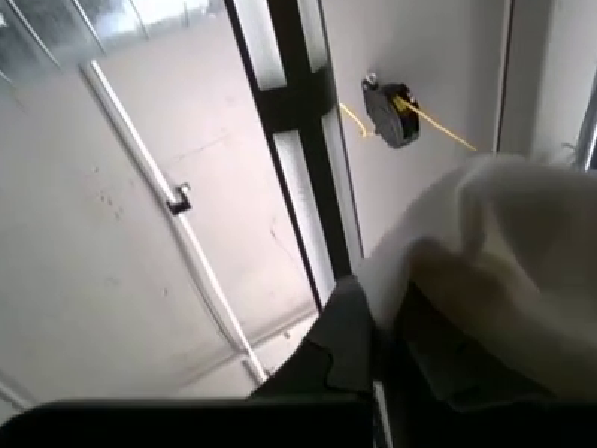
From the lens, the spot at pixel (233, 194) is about 1.9 m away.
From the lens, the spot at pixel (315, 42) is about 1.0 m away.
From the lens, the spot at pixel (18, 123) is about 1.4 m away.
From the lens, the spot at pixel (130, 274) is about 1.8 m away.
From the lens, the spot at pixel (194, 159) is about 1.7 m away.
